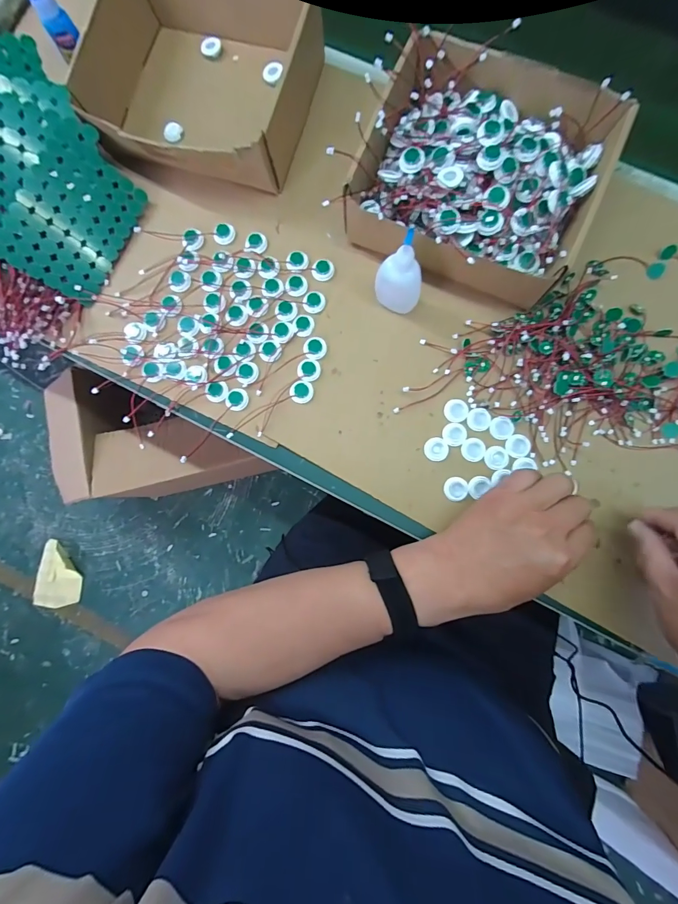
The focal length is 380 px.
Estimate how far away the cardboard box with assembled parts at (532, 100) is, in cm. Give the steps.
Edges: (373, 126), (596, 211)
Physical size ~ 22.8 cm
Size in the image = sqrt((596 - 373)**2 + (211 - 126)**2) = 239 px
Distance from the camera = focal length * physical size / size in the image = 380 * 22.8 / 239 = 36.3 cm
